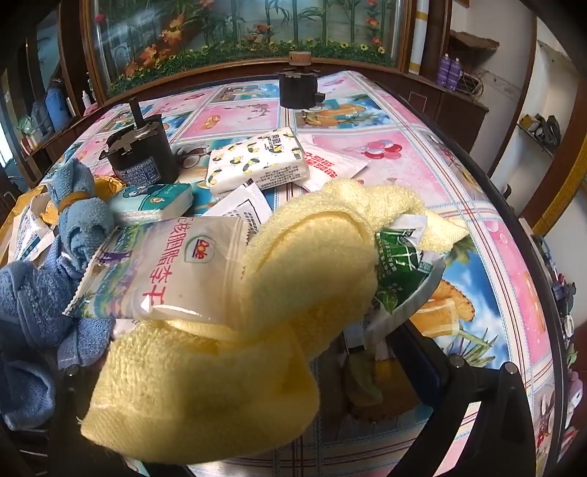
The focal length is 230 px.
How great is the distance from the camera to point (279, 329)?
0.07m

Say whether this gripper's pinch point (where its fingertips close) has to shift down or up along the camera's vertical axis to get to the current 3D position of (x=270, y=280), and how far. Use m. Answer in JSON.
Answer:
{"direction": "up", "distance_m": 0.026}

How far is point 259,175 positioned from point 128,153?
4.25 inches

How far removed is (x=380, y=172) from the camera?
18.6 cm

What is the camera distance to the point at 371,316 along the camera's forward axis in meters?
0.10

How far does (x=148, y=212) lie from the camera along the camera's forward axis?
4.78 inches

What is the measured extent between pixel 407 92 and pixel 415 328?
135.4 cm

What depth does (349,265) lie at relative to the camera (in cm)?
7.3

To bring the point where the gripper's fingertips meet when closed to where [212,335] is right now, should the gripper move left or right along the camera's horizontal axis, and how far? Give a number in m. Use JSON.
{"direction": "left", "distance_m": 0.027}

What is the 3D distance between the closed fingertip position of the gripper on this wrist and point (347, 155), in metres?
0.16

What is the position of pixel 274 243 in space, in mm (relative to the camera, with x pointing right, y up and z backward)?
(-6, 2, -81)

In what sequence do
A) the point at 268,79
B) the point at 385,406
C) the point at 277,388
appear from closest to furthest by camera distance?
the point at 277,388 < the point at 385,406 < the point at 268,79

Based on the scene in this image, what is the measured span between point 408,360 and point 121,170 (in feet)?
0.74

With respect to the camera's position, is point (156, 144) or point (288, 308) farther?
point (156, 144)

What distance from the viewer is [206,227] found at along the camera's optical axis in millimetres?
102

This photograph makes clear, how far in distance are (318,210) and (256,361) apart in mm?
58

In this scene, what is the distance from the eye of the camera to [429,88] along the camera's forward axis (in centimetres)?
81.0

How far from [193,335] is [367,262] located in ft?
0.21

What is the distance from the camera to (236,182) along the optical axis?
0.492ft

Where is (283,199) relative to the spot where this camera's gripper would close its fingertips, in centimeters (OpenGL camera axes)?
(-0.7, 7.4, -3.8)

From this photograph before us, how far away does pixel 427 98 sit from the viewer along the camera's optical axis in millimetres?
863

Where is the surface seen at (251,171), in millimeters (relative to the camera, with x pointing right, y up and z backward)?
(-27, 53, -147)

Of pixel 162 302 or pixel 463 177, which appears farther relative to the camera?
pixel 463 177

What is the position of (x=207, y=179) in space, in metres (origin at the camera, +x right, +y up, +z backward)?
(-0.061, 0.050, -0.151)

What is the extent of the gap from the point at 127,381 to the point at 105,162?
1.103 ft

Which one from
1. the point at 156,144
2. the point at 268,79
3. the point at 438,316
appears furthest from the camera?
the point at 268,79
